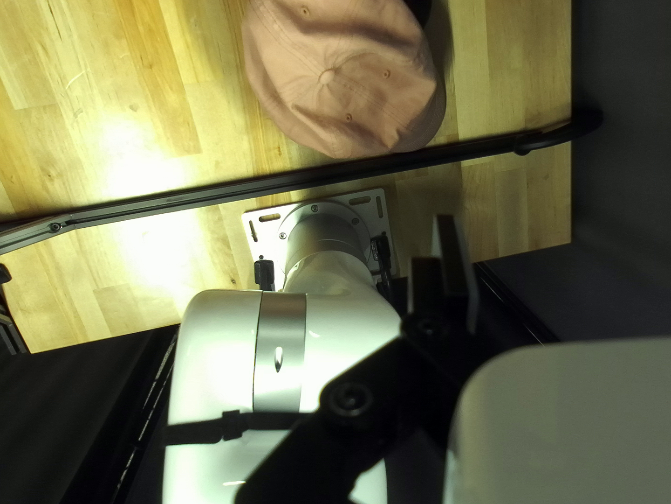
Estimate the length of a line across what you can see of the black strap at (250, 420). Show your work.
Physical size ~ 9.6 cm
Edges: (165, 437), (298, 412)
Size in the image = sqrt((298 - 165)**2 + (437 - 412)**2) = 135 px
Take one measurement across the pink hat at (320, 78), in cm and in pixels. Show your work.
Physical size ~ 19.2 cm
Edges: (248, 78), (441, 78)
Size in the image = 441 - 248 = 193 px
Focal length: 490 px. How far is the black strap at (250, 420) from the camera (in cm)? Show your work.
Distance from the camera = focal length * physical size / size in the image = 490 * 9.6 / 135 = 34.8 cm
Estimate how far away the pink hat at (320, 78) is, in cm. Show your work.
Distance from the camera = focal length * physical size / size in the image = 490 * 19.2 / 193 = 48.7 cm
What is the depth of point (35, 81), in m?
0.552
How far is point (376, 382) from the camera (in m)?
0.096
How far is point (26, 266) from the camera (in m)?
0.624
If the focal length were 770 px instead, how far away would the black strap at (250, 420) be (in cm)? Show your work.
Distance from the camera = focal length * physical size / size in the image = 770 * 9.6 / 135 = 54.8 cm
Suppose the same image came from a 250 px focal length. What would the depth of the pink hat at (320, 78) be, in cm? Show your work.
Distance from the camera = focal length * physical size / size in the image = 250 * 19.2 / 193 = 24.9 cm
